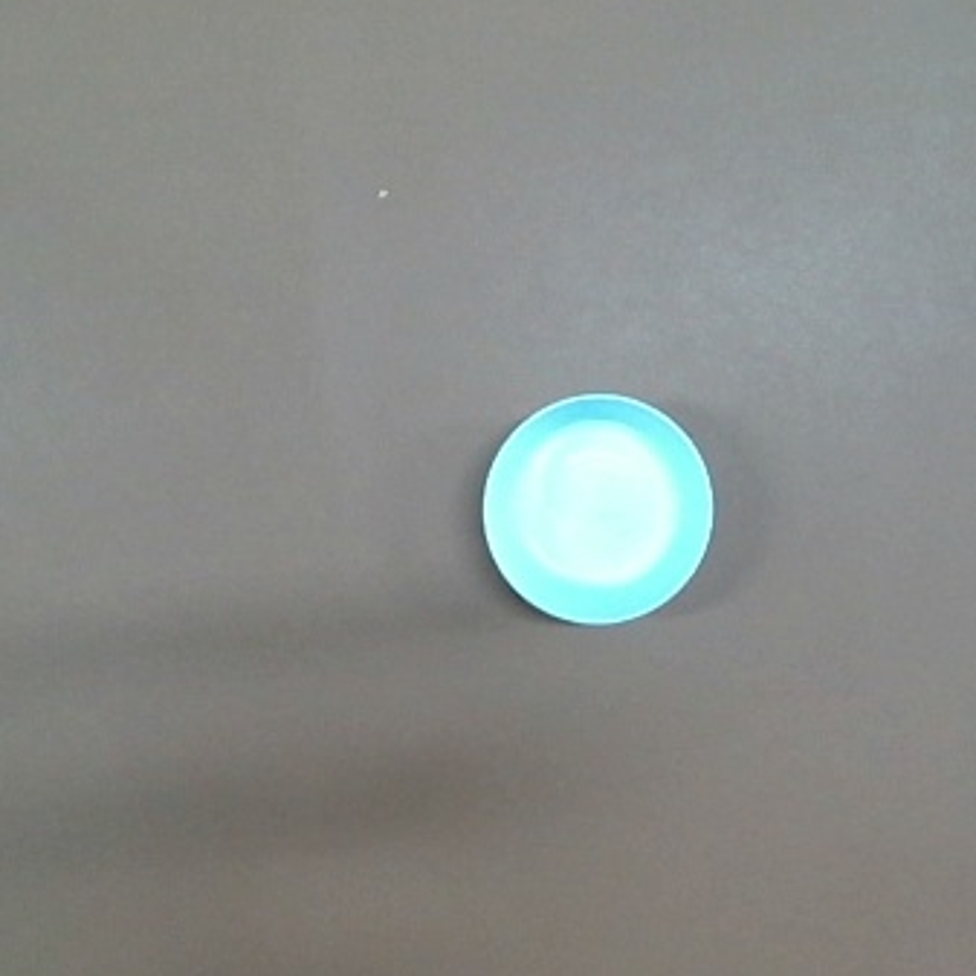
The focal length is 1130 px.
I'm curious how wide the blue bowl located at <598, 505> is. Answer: about 12.3 centimetres
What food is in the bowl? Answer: None, the bowl is empty.
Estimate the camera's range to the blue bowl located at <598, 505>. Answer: about 60.9 centimetres
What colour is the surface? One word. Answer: Grey
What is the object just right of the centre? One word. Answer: Bowl
